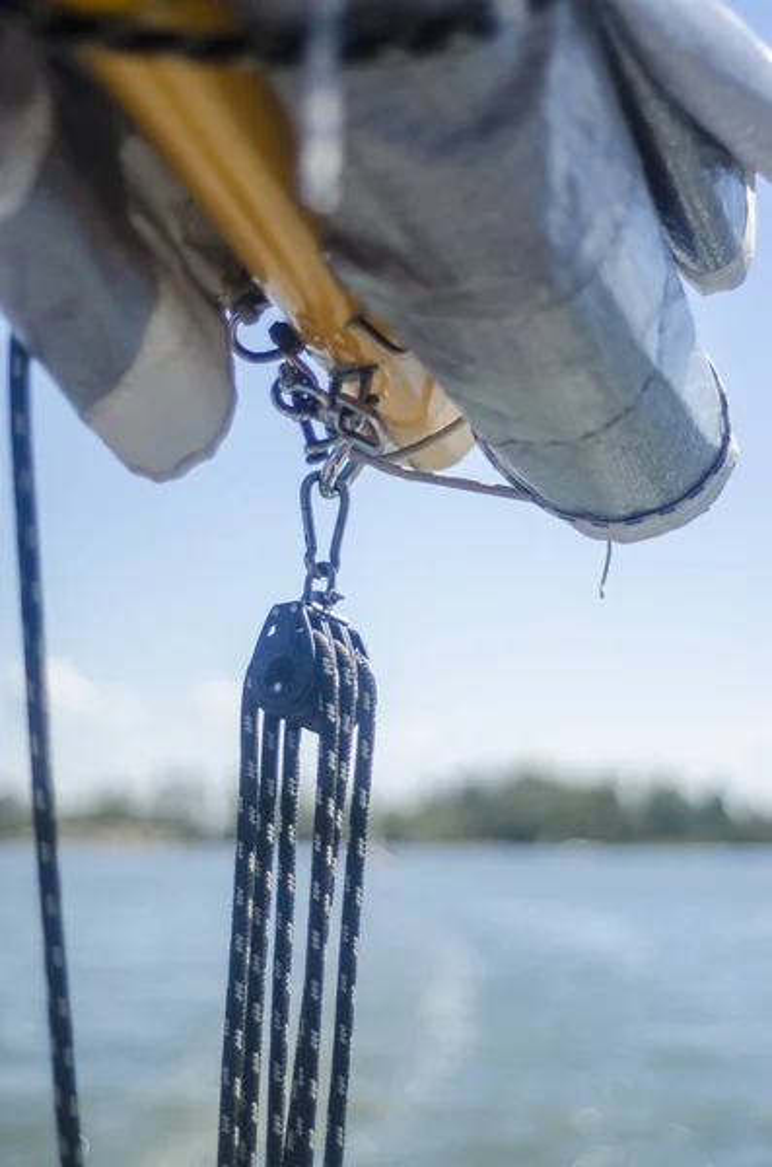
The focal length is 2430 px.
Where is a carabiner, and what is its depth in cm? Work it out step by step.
Pixel: (312, 539)
Edge pixels: (321, 471), (323, 603)
Apparent size = √((323 − 321)² + (603 − 471)²) = 132 px
True size ≈ 7.8 cm
Depth = focal length × true size ÷ apparent size = 2430 × 7.8 ÷ 132 = 143.6 cm
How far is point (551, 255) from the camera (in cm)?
106.2
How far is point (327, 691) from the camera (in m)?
1.338
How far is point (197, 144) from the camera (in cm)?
108.5
